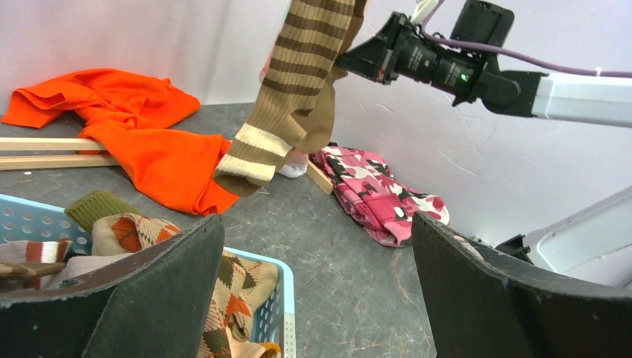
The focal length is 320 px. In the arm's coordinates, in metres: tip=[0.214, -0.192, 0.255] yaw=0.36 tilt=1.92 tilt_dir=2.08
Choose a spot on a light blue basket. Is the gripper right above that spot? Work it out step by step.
Light blue basket: pixel (33, 221)
Spot straight below the gripper: below the picture
Gap right in the picture ≈ -0.210 m
Gap up in the picture ≈ 0.117 m
Picture right, in the arm's axes = (cos(yaw), sin(yaw)) = (cos(0.36), sin(0.36)) = (0.936, 0.352)
Picture up, in the arm's axes = (-sin(yaw), cos(yaw)) = (-0.352, 0.936)
Move = gap right * picture right + gap up * picture up = -0.210 * (0.936, 0.352) + 0.117 * (-0.352, 0.936) = (-0.238, 0.036) m
Goal = tip + move = (0.214, -0.192) + (-0.238, 0.036) = (-0.024, -0.156) m
Distance to move = sqrt((-0.238)^2 + 0.036^2) = 0.241 m
Lined up (within 0.02 m)? 0.241 >= 0.02, so no
